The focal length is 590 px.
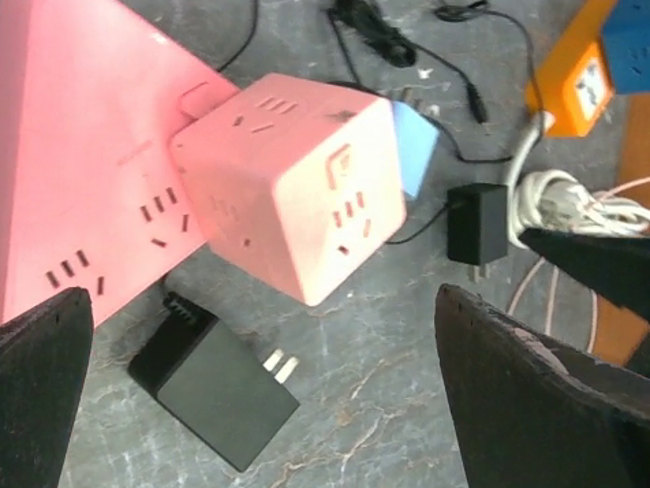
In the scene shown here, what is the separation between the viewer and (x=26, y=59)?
17.1cm

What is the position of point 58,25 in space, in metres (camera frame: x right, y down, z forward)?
(-0.083, -0.068, 0.174)

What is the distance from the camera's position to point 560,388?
0.293ft

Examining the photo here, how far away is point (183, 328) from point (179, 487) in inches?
3.57

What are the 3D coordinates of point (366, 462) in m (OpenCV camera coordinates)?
(0.025, 0.139, 0.386)

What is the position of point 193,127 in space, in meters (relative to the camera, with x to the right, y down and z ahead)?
(-0.050, -0.044, 0.217)

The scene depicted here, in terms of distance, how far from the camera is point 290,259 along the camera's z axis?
201 mm

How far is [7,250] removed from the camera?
0.184m

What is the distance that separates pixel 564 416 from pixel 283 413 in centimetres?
21.4

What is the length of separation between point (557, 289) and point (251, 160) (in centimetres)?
40.1

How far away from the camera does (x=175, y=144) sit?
0.214m

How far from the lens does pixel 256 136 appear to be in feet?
0.664

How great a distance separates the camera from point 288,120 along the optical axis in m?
0.205

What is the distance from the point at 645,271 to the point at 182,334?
0.211 metres

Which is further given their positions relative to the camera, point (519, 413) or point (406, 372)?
point (406, 372)

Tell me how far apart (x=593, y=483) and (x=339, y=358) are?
0.276 meters

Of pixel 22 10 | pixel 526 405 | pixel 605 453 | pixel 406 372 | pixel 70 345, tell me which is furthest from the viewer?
pixel 406 372

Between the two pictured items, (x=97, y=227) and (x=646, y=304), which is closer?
(x=97, y=227)

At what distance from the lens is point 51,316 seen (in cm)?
11.5

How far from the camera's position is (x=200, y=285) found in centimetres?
28.0

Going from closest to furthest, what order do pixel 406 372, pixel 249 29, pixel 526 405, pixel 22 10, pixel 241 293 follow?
pixel 526 405, pixel 22 10, pixel 249 29, pixel 241 293, pixel 406 372

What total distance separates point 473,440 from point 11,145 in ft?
0.517

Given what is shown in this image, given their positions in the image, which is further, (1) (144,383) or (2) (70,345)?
(1) (144,383)
